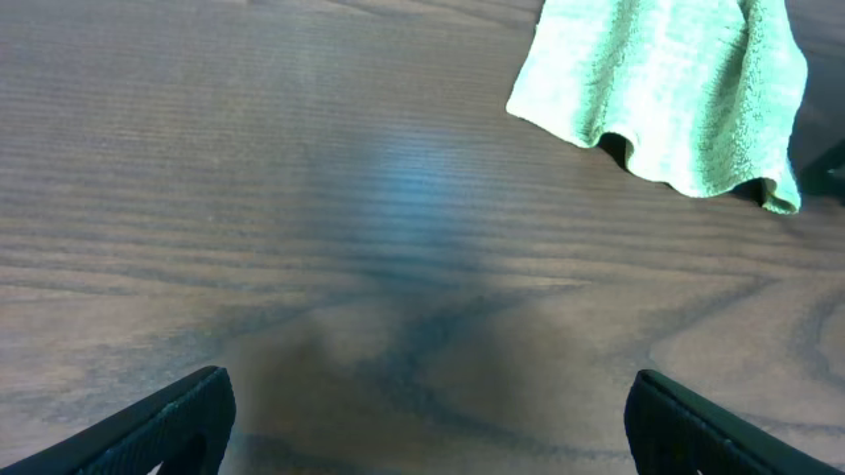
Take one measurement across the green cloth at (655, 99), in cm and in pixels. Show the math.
Real size ≈ 15.5 cm
Endpoints: (513, 93), (798, 107)
Size in pixels = sqrt((798 - 513)^2 + (107 - 93)^2) = 285 px
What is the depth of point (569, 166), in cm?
23.6
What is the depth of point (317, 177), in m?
0.204
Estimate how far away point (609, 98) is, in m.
0.247
